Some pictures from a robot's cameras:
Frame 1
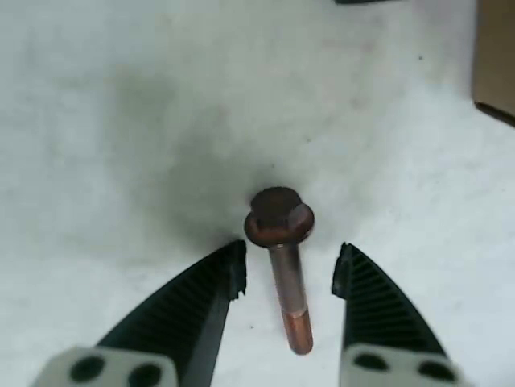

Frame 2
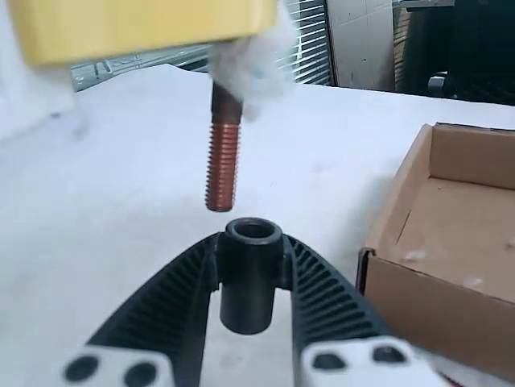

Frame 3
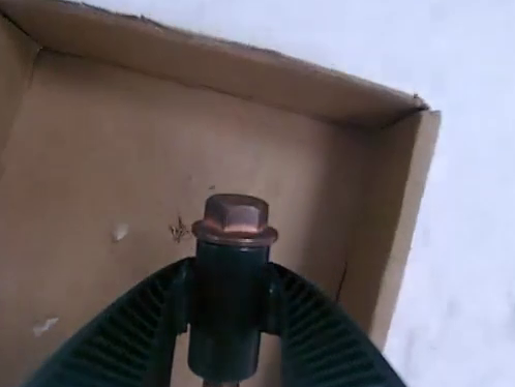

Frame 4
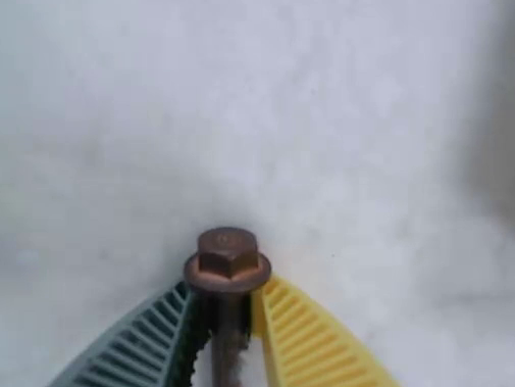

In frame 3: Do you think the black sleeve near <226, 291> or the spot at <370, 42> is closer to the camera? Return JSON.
{"result": "black sleeve near <226, 291>"}
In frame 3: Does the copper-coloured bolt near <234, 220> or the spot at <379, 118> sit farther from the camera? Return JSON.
{"result": "spot at <379, 118>"}
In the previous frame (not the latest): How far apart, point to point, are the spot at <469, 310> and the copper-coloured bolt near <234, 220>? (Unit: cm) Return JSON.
{"result_cm": 11.6}
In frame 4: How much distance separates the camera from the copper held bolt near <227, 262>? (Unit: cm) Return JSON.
{"result_cm": 10.8}
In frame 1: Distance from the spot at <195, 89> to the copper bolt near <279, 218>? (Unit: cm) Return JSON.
{"result_cm": 4.4}
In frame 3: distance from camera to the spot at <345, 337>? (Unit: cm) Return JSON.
{"result_cm": 9.6}
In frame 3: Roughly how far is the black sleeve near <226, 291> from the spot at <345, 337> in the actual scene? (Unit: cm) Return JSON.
{"result_cm": 3.3}
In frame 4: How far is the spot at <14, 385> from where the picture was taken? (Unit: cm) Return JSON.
{"result_cm": 13.6}
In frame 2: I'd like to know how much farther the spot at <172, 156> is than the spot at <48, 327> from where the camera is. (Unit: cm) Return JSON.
{"result_cm": 16.8}
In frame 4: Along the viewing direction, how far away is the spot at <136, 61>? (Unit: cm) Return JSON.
{"result_cm": 11.5}
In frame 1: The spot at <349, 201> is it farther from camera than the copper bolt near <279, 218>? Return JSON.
{"result": true}
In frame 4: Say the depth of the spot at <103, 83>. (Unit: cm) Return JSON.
{"result_cm": 11.6}
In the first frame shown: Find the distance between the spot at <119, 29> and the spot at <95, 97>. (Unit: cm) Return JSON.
{"result_cm": 1.7}
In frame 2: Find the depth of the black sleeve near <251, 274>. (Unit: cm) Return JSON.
{"result_cm": 11.2}
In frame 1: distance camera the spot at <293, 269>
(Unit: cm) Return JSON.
{"result_cm": 12.1}
